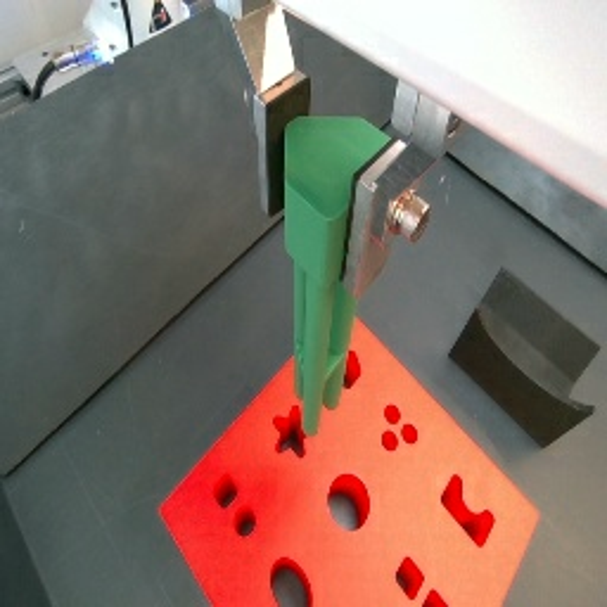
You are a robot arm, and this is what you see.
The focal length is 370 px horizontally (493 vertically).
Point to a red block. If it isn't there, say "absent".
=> (250,496)
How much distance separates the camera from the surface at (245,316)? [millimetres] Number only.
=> 441
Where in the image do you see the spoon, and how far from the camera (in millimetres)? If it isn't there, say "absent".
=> absent
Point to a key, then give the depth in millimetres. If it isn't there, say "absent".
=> absent
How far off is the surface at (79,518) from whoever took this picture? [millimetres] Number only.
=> 340
